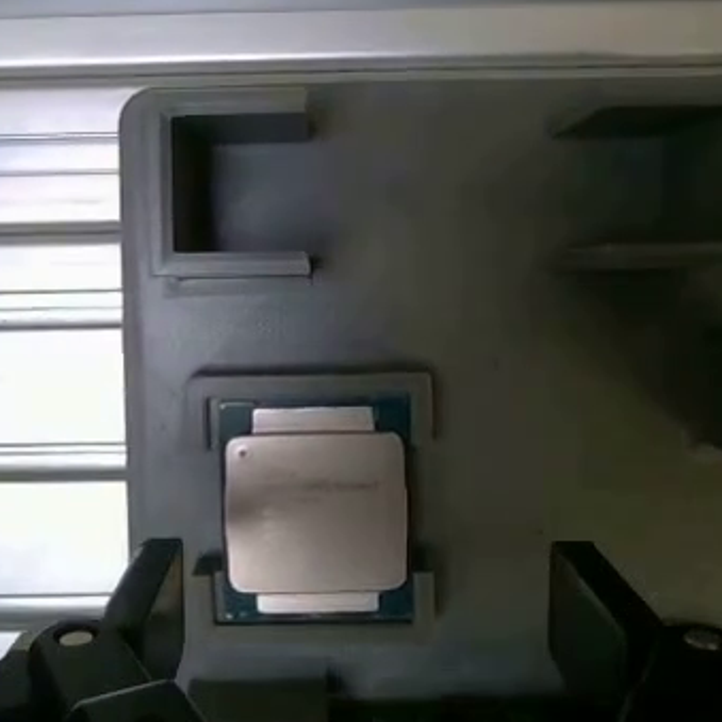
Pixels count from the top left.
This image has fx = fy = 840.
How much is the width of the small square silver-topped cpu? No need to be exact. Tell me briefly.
Just about 0.04 m.
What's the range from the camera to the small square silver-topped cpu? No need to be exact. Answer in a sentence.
The small square silver-topped cpu sits about 0.19 m away.
